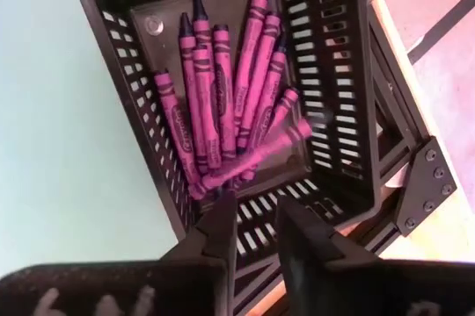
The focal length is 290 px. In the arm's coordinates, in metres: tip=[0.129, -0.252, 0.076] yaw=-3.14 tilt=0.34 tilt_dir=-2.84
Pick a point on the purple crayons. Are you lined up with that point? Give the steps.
Purple crayons: pixel (220, 88)
Spot straight below the gripper: (213, 163)
Gap right in the picture ~ 0.005 m
Gap up in the picture ~ 0.044 m
Picture right, in the arm's axes = (cos(yaw), sin(yaw)) = (cos(-3.14), sin(-3.14)) = (-1.000, -0.002)
Picture up, in the arm's axes = (-sin(yaw), cos(yaw)) = (0.002, -1.000)
Move = gap right * picture right + gap up * picture up = 0.005 * (-1.000, -0.002) + 0.044 * (0.002, -1.000) = (-0.005, -0.044) m
New position = tip + move = (0.129, -0.252) + (-0.005, -0.044) = (0.124, -0.296) m
Distance to move = sqrt((-0.005)**2 + (-0.044)**2) = 0.044 m
Lined up (within 0.02 m)? 0.044 >= 0.02, so no
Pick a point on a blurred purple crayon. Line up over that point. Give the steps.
Blurred purple crayon: pixel (250, 162)
Spot straight below the gripper: (213, 163)
Gap right in the picture ~ 0.022 m
Gap up in the picture ~ -0.001 m
Picture right, in the arm's axes = (cos(yaw), sin(yaw)) = (cos(-3.14), sin(-3.14)) = (-1.000, -0.002)
Picture up, in the arm's axes = (-sin(yaw), cos(yaw)) = (0.002, -1.000)
Move = gap right * picture right + gap up * picture up = 0.022 * (-1.000, -0.002) + (-0.001) * (0.002, -1.000) = (-0.022, 0.001) m
New position = tip + move = (0.129, -0.252) + (-0.022, 0.001) = (0.107, -0.251) m
Distance to move = sqrt((-0.022)**2 + 0.001**2) = 0.022 m
Lined up already (within 0.02 m)? 0.022 >= 0.02, so no
